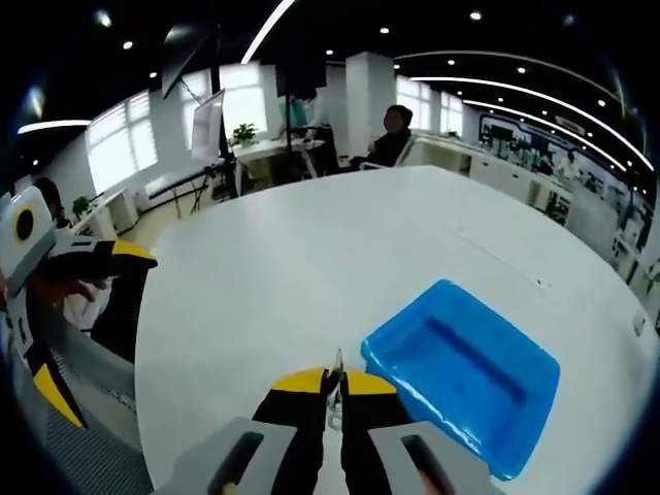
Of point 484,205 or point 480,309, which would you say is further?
point 484,205

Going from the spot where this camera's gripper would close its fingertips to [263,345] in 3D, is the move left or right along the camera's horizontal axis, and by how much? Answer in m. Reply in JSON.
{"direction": "left", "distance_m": 0.076}

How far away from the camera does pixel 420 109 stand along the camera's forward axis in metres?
4.048

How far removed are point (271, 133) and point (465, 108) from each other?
524.1 centimetres

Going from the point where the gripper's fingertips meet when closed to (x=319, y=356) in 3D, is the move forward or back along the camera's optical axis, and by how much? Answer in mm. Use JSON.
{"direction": "forward", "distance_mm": 73}

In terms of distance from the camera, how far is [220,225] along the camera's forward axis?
0.440 meters

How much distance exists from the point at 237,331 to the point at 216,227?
30.7cm

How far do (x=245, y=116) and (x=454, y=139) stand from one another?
445.3 centimetres

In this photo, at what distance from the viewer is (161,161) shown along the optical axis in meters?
2.812

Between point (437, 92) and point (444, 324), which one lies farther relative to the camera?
point (437, 92)

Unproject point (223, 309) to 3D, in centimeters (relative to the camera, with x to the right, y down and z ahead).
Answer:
(-13.8, 5.9, 24.6)

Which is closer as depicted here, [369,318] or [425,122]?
[369,318]

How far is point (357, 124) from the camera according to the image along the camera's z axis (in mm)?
3266

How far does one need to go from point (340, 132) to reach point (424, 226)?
4435mm

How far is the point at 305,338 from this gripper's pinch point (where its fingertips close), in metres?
0.097

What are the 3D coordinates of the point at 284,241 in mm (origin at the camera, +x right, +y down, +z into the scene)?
(-84, -36, 368)

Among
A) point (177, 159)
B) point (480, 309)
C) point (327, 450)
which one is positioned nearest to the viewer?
point (327, 450)

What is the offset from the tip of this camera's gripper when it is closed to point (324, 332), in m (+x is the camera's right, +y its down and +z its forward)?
(-0.013, 0.012, 0.096)

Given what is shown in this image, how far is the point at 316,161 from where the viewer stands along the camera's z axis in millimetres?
2176

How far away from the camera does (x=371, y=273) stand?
0.294 meters

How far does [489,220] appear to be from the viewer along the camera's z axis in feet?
1.436

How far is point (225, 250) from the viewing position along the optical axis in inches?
14.02

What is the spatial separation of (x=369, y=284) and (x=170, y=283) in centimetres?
31.5

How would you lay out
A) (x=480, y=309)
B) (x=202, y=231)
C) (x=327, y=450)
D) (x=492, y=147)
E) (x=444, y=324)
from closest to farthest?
1. (x=327, y=450)
2. (x=480, y=309)
3. (x=444, y=324)
4. (x=202, y=231)
5. (x=492, y=147)

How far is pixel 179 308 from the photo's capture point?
244 mm

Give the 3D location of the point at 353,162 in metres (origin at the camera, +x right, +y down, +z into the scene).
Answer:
(0.206, -1.021, 2.051)

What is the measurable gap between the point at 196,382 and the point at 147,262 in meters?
0.126
